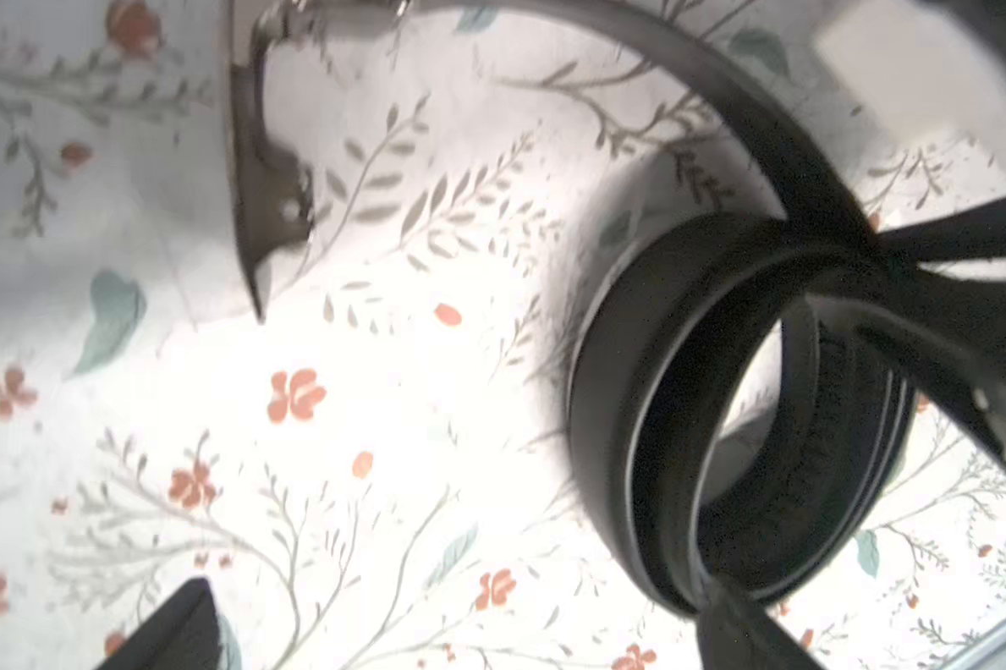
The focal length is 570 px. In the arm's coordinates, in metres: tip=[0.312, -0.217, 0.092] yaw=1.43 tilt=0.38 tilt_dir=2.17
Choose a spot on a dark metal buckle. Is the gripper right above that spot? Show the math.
Dark metal buckle: pixel (273, 204)
Going straight down, the gripper lands at: (381, 408)
Gap right in the image ≈ -0.026 m
Gap up in the image ≈ 0.058 m
Image right, in the arm's axes = (cos(yaw), sin(yaw)) = (cos(1.43), sin(1.43)) = (0.140, 0.990)
Image up, in the arm's axes = (-sin(yaw), cos(yaw)) = (-0.990, 0.140)
Move = gap right × image right + gap up × image up = -0.026 × (0.140, 0.990) + 0.058 × (-0.990, 0.140) = (-0.061, -0.018) m
Goal = tip + move = (0.312, -0.217) + (-0.061, -0.018) = (0.251, -0.235) m
Length of the move = √((-0.061)² + (-0.018)²) = 0.064 m
Lined up (within 0.02 m)? 0.064 ≥ 0.02, so no
